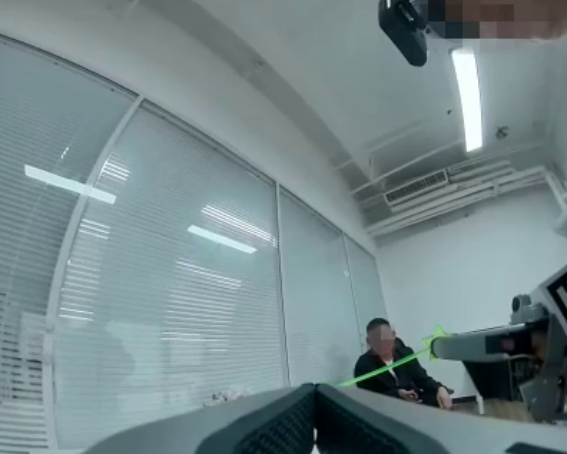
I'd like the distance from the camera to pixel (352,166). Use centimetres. 296 centimetres
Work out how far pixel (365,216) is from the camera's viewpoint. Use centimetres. 333 centimetres
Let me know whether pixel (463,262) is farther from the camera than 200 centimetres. yes
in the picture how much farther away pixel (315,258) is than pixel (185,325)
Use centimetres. 97 centimetres
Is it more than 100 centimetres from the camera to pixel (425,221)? yes
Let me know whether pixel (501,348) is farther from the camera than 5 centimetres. yes
